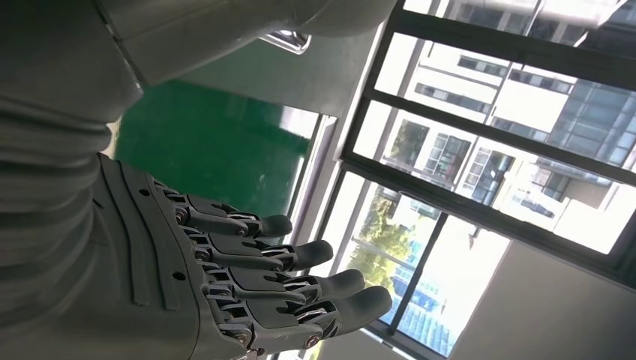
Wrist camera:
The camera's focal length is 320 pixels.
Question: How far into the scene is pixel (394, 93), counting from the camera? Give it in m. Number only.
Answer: 2.54

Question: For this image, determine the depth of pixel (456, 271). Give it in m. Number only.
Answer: 2.41

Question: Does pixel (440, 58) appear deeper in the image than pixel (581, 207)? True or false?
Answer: True.

